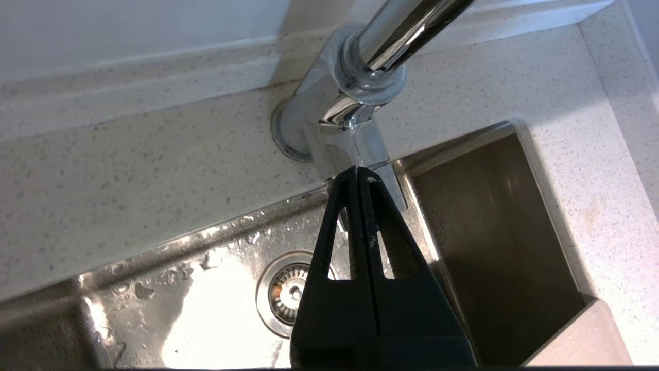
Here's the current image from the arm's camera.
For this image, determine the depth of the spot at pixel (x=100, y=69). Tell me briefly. Somewhere near 202mm.
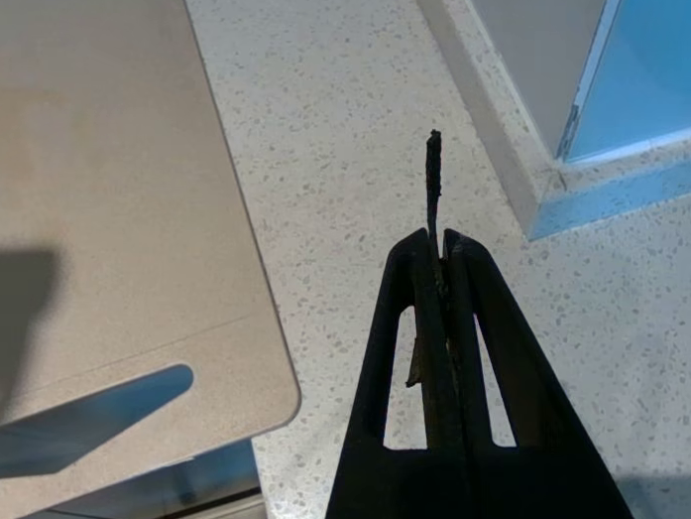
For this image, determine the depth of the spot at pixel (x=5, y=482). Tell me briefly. Somewhere near 330mm.
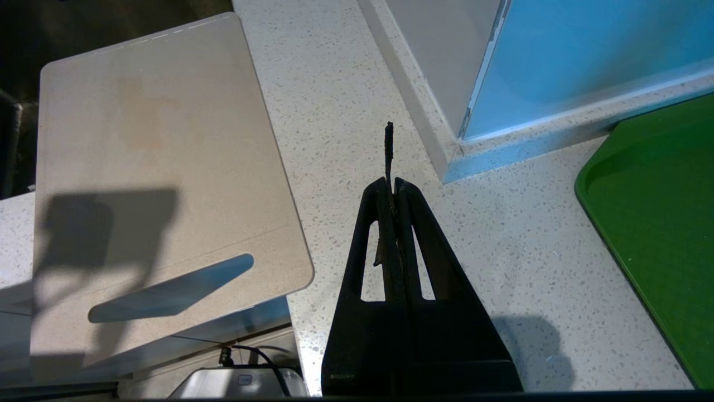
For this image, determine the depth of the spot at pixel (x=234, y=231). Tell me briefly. Somewhere near 357mm.
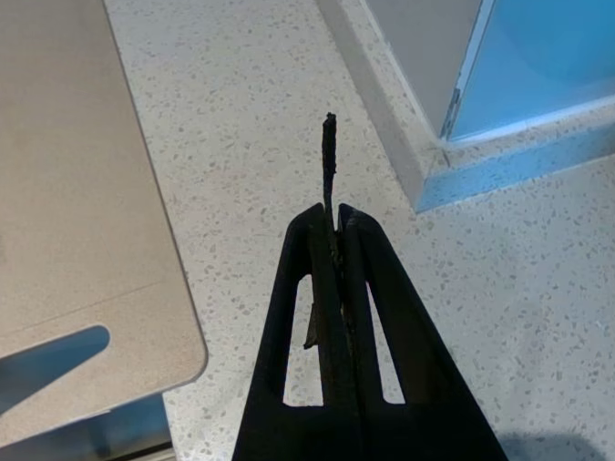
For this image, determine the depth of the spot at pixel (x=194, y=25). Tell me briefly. Somewhere near 444mm.
